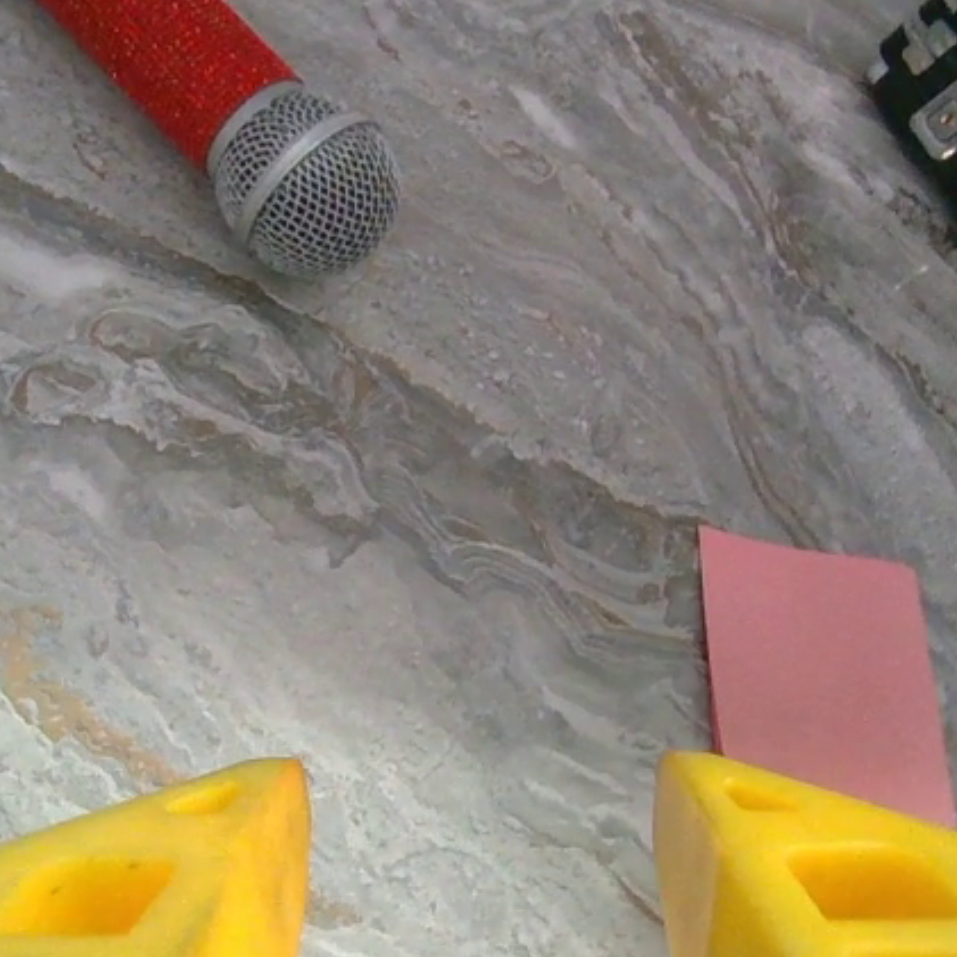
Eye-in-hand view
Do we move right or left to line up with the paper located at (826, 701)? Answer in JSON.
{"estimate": "right"}

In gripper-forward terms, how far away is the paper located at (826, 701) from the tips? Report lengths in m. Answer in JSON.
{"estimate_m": 0.170}

